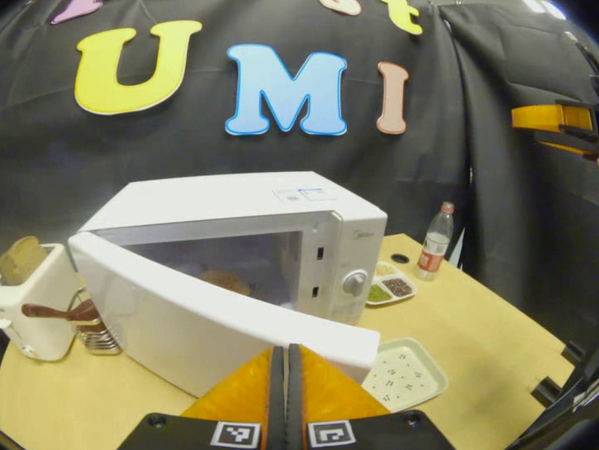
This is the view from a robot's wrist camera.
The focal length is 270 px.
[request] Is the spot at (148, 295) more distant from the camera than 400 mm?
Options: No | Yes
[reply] No
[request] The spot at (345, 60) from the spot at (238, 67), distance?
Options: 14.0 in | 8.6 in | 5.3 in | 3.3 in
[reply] 14.0 in
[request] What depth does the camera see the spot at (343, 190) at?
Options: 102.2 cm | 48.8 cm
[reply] 48.8 cm
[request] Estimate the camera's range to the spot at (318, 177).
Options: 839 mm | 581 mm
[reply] 581 mm
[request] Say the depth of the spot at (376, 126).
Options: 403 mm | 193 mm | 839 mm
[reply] 839 mm
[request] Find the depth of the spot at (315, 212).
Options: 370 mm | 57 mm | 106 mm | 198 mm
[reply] 370 mm
